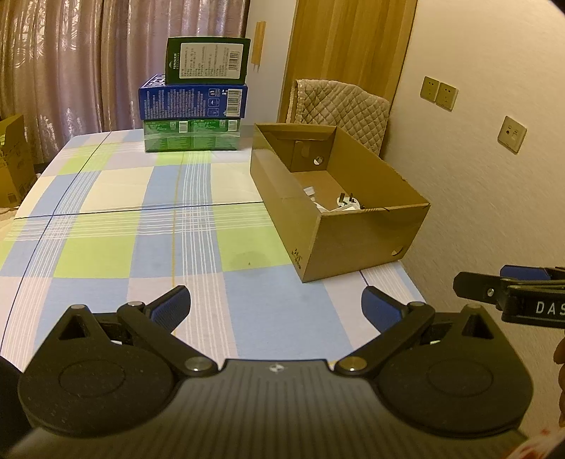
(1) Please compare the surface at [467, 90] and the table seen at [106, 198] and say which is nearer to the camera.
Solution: the table seen at [106, 198]
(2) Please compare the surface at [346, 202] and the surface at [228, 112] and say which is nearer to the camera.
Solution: the surface at [346, 202]
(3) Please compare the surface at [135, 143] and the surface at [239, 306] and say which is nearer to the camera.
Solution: the surface at [239, 306]
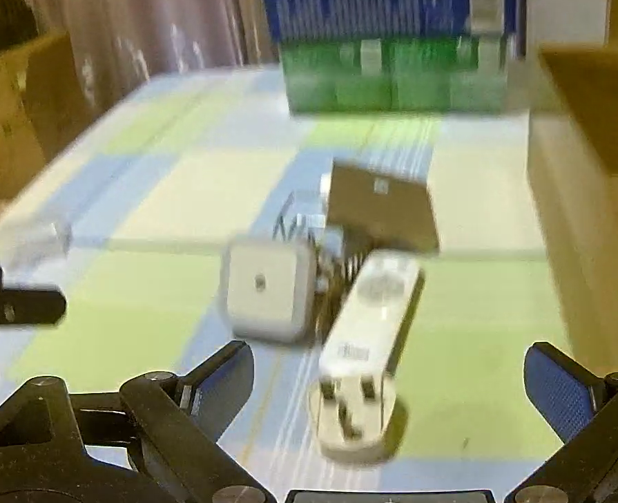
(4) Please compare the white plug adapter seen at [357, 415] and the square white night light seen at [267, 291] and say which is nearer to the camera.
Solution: the white plug adapter
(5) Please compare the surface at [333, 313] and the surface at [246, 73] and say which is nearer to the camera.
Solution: the surface at [333, 313]
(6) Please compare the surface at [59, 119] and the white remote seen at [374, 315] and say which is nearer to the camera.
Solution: the white remote seen at [374, 315]
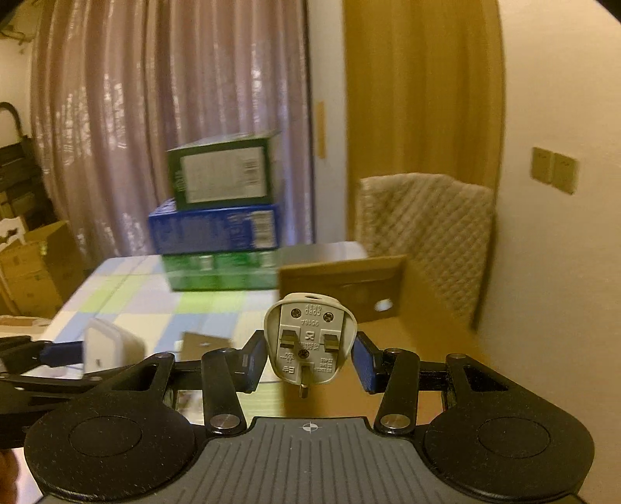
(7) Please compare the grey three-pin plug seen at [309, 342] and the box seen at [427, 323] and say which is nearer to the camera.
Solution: the grey three-pin plug
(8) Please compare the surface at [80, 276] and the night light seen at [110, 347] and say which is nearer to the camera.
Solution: the night light seen at [110, 347]
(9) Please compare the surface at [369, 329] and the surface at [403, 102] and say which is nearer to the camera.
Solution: the surface at [369, 329]
